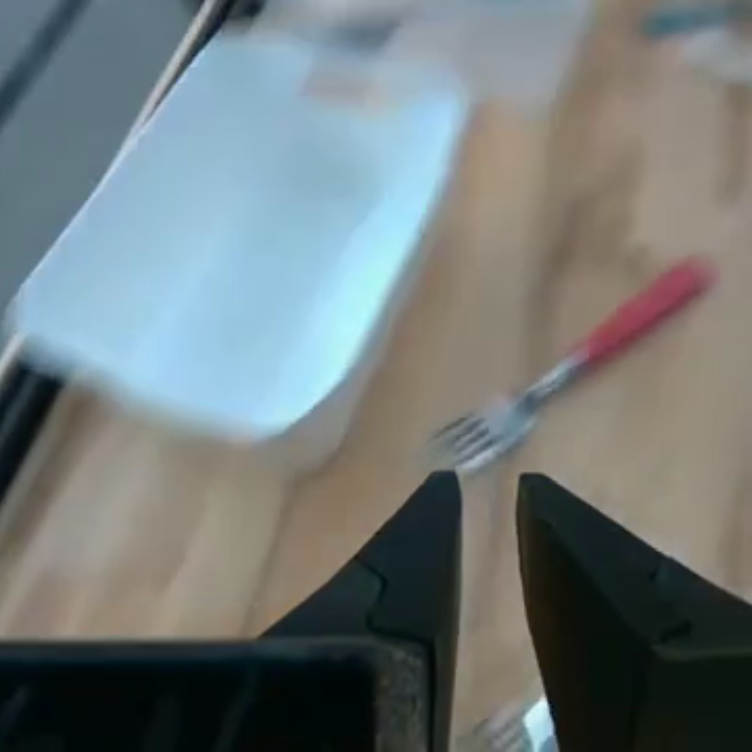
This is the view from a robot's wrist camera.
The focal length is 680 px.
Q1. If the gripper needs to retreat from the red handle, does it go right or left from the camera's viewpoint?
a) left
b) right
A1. a

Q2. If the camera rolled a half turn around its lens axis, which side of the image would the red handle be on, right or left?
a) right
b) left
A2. b

